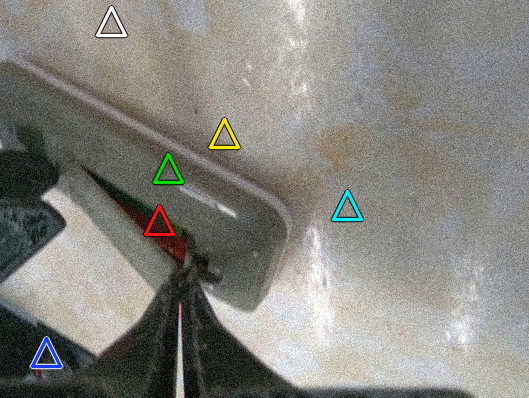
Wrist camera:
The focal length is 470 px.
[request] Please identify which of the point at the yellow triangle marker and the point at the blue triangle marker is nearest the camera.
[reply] The point at the yellow triangle marker.
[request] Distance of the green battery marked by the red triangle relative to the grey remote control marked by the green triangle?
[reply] 2.0 centimetres.
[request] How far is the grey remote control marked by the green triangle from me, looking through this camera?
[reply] 14.2 centimetres.
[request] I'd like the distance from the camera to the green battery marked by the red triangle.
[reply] 15.2 centimetres.
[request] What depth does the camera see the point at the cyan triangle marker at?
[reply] 13.5 centimetres.
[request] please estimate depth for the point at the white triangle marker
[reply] 14.1 centimetres.
